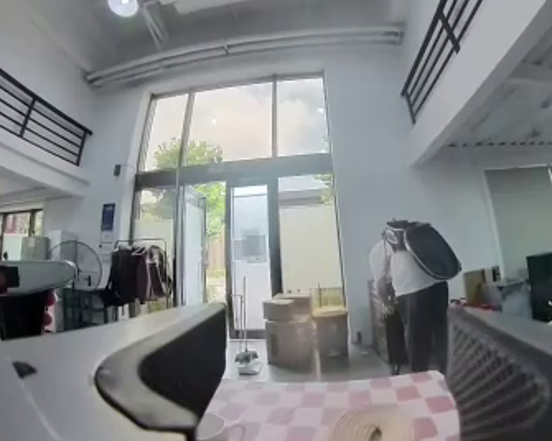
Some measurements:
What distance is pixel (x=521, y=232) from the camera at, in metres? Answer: Approximately 2.68 meters
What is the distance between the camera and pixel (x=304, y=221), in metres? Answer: Approximately 3.69 meters
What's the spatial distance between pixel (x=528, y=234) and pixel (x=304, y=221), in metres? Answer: Approximately 3.61 meters
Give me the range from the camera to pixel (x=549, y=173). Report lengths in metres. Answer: Approximately 2.63 meters
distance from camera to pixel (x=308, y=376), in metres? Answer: Approximately 2.29 meters
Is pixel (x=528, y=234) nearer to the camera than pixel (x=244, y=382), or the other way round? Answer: Pixel (x=244, y=382)
